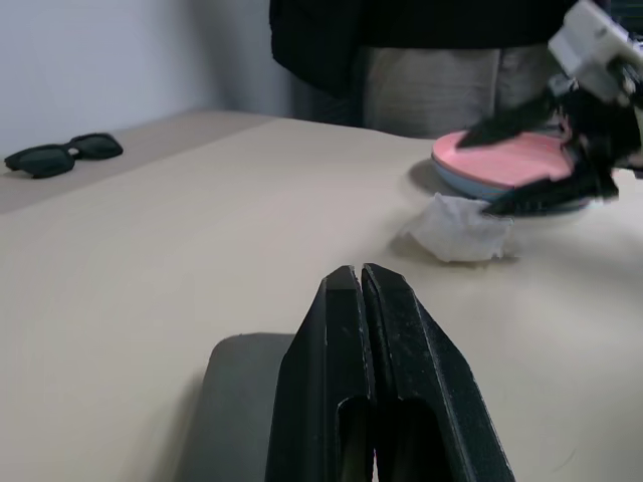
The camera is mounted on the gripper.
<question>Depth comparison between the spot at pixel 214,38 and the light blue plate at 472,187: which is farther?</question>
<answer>spot at pixel 214,38</answer>
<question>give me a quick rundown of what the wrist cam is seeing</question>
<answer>A pale tabletop seen past a closed black gripper, with dark sunglasses on the left and a crumpled white item near some pink and blue dishware on the right. A second robot gripper is reaching in from the right, somewhat blurred. Someone in a dark top and light pants is standing behind the table.</answer>
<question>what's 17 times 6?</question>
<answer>102</answer>
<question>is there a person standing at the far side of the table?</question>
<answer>Yes, there is.</answer>
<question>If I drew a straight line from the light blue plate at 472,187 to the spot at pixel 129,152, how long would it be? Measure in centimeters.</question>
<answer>46.1</answer>
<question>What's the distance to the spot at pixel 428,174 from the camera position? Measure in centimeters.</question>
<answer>46.8</answer>
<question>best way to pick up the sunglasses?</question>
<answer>Grip them gently by the frame and keep the fingers off the lenses so they don't get scratched.</answer>
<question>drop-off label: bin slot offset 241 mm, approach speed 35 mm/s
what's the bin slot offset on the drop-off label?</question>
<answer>241 mm</answer>
